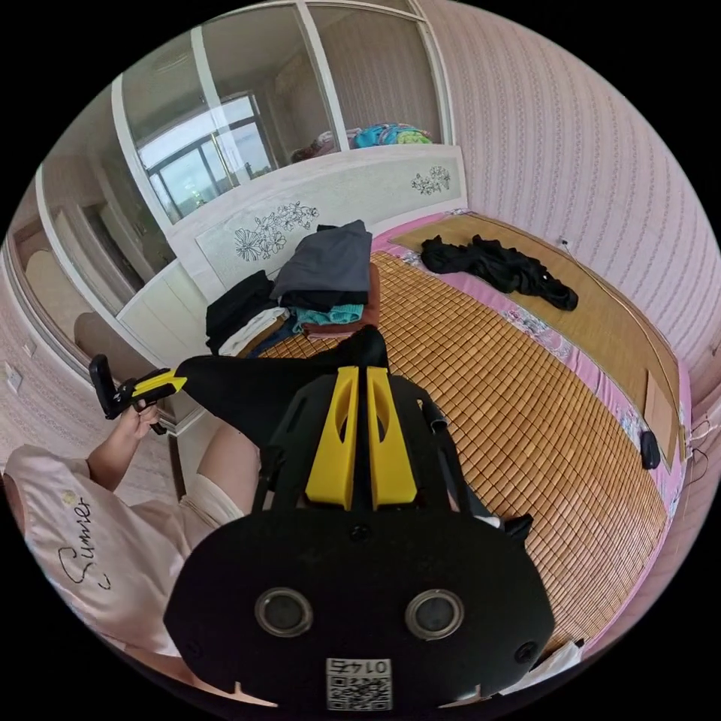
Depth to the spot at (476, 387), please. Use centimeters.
52.8
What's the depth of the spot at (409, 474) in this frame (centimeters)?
6.4
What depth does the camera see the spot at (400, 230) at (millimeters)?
1075
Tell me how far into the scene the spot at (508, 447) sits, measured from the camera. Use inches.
16.7
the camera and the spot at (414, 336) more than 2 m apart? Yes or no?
No
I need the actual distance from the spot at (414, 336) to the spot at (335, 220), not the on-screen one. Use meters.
0.732
